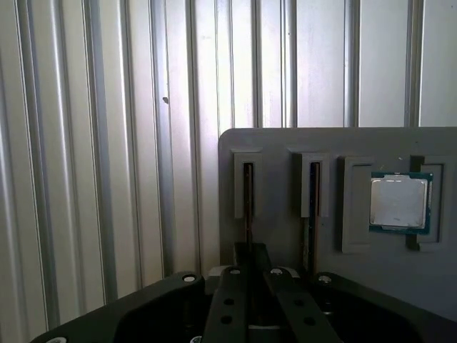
Which way should the camera pan to bring the square processor chip at (400, 204) to the middle of the frame: right or left?
right

Suppose the arm on whichever side of the frame is closer handles the square processor chip at (400, 204). Is that the left-side arm?
no

